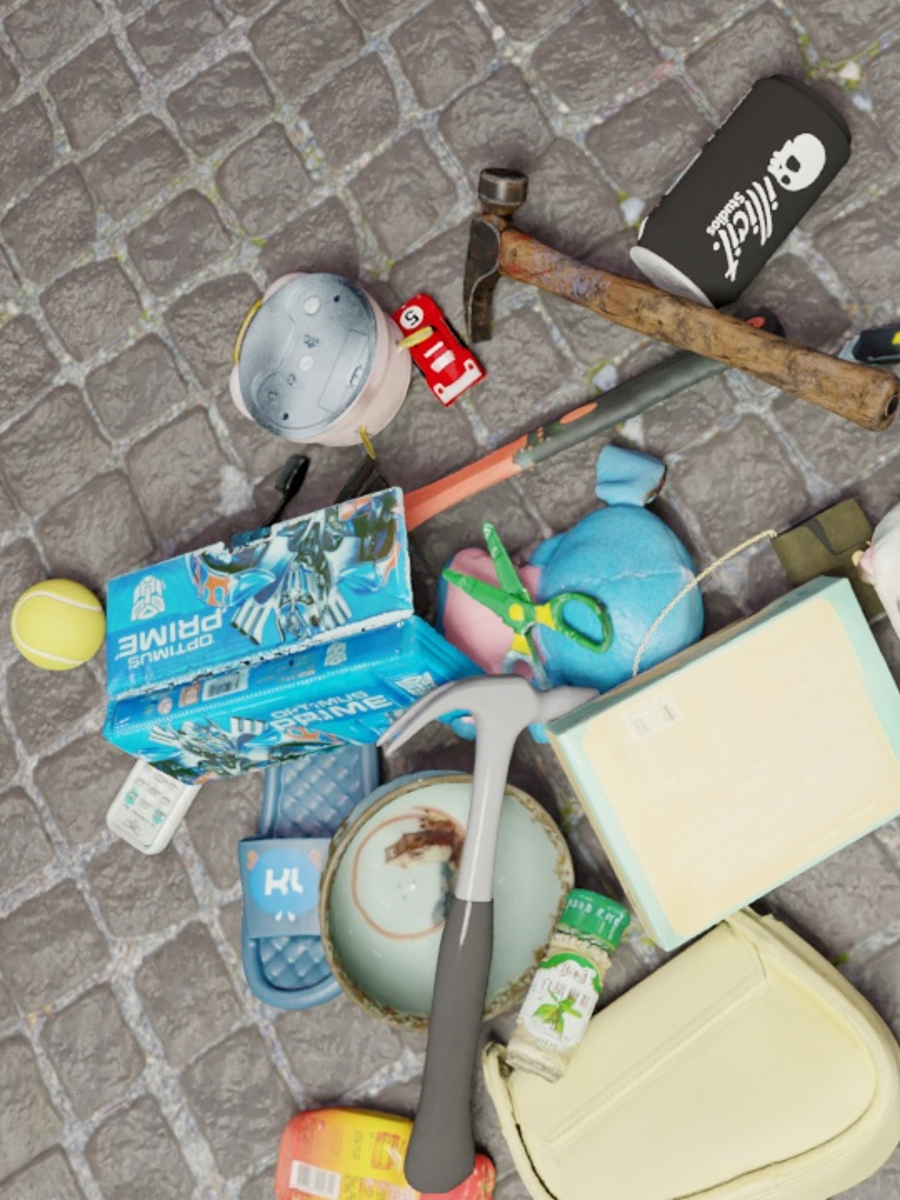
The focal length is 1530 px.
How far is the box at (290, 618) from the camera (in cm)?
97.5
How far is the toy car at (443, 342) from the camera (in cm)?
107.6
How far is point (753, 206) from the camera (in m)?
0.960
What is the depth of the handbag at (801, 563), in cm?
91.8
